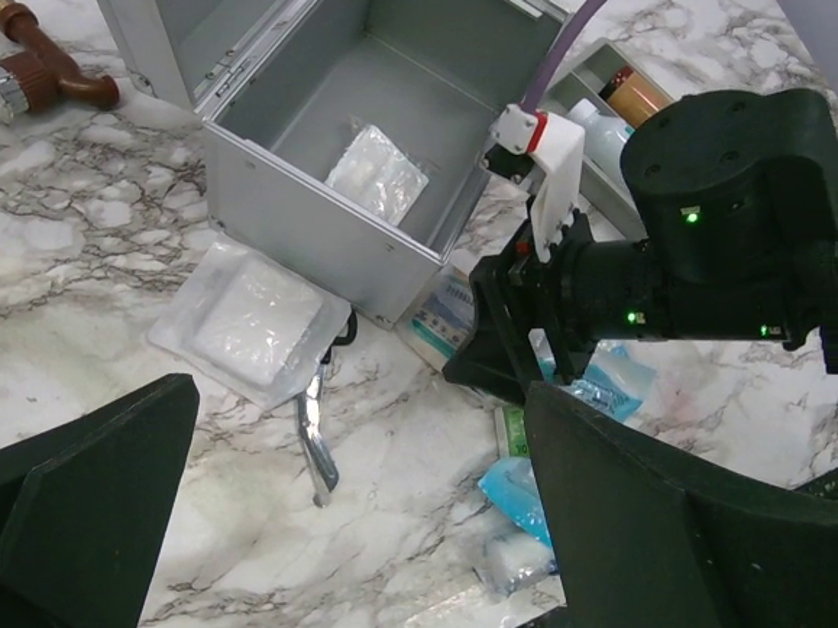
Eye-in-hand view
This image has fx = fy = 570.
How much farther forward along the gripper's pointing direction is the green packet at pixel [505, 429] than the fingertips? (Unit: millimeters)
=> About 123 mm along the axis.
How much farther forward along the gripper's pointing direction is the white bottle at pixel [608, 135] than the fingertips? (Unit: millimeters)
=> About 365 mm along the axis.
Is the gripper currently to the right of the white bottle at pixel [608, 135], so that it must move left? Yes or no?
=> No
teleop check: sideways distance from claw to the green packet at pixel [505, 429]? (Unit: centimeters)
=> Roughly 9.9 cm right for the green packet at pixel [505, 429].
